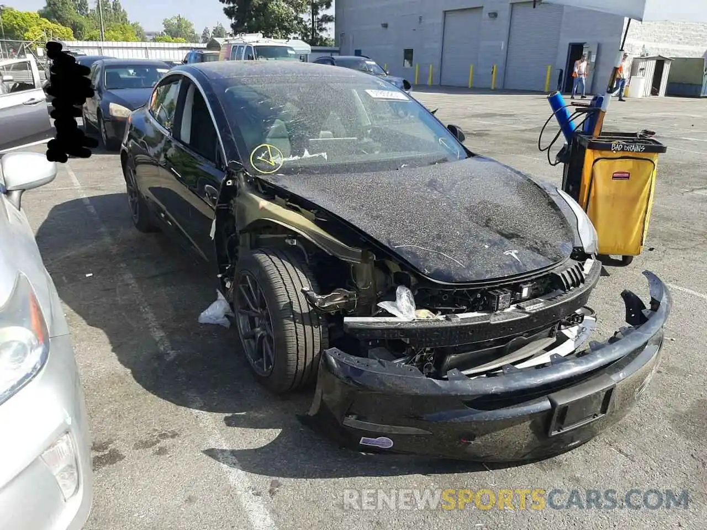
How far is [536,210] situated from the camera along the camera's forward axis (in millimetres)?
3158

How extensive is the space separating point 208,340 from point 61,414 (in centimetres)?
198

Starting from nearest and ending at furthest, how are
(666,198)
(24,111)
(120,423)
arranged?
(120,423) < (24,111) < (666,198)

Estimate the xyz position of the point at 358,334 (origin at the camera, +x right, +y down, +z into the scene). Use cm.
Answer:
(2, 29, 241)

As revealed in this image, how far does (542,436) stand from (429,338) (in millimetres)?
617

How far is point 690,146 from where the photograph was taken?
11.8 metres

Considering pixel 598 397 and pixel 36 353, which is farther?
pixel 598 397

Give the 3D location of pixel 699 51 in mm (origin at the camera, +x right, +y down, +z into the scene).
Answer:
(17048, -10518, 27891)

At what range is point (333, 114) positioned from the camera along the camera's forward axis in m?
3.80

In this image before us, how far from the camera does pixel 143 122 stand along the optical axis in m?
5.05

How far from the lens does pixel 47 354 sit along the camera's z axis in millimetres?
1802

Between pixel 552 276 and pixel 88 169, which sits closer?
pixel 552 276

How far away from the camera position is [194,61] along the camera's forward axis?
19516mm

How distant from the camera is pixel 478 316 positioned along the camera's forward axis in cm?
245

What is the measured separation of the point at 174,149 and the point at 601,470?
3.45 meters

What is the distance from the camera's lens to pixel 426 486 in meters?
2.50

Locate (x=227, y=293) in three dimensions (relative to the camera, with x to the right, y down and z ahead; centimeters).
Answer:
(-77, 18, 346)

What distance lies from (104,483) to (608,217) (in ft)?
14.1

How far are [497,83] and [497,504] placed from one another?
32478mm

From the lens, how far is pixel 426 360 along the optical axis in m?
2.53

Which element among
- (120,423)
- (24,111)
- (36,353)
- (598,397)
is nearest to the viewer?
(36,353)

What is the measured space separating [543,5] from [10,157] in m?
31.1

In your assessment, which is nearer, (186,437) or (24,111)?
(186,437)
